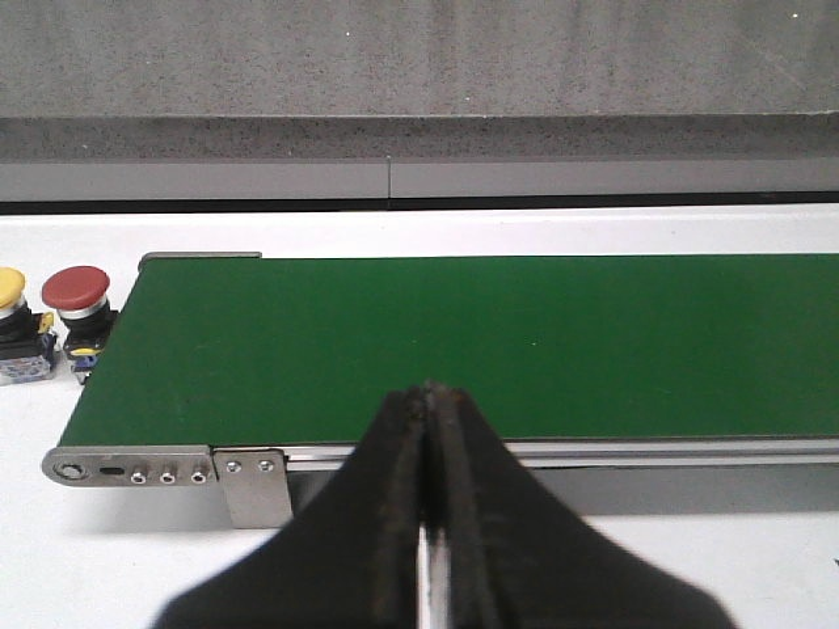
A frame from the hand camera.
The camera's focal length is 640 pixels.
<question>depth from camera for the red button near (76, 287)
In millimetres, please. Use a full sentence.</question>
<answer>The camera sees the red button near (76, 287) at a depth of 396 millimetres.</answer>
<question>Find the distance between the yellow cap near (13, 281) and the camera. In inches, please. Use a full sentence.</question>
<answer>The estimated depth of the yellow cap near (13, 281) from the camera is 15.8 inches.</answer>
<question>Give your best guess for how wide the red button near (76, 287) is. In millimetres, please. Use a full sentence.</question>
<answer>The span of the red button near (76, 287) from edge to edge is 38 millimetres.</answer>
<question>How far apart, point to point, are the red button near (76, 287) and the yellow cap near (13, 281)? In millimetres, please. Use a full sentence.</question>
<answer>The distance separating the red button near (76, 287) and the yellow cap near (13, 281) is roughly 42 millimetres.</answer>
